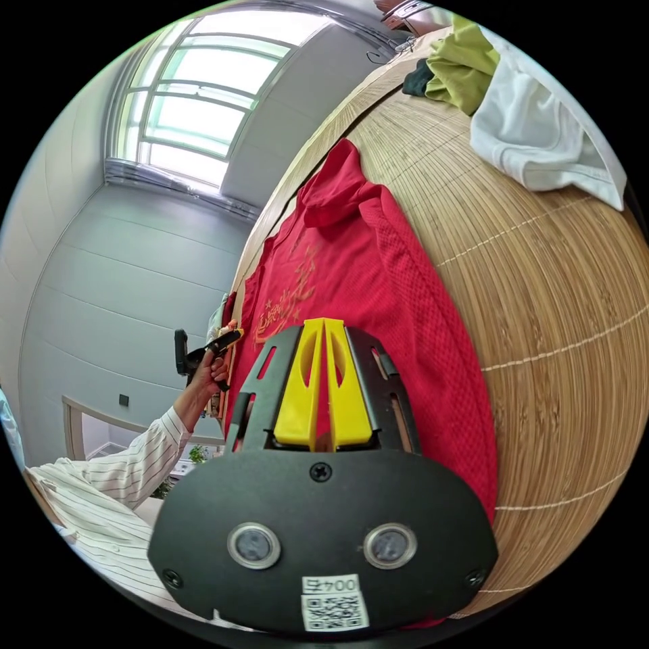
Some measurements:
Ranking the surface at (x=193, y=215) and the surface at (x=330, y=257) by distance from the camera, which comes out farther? the surface at (x=193, y=215)
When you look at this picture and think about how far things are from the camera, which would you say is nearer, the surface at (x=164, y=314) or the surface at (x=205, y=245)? the surface at (x=164, y=314)
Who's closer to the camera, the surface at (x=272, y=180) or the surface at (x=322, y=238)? the surface at (x=322, y=238)
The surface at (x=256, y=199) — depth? 2.22 m
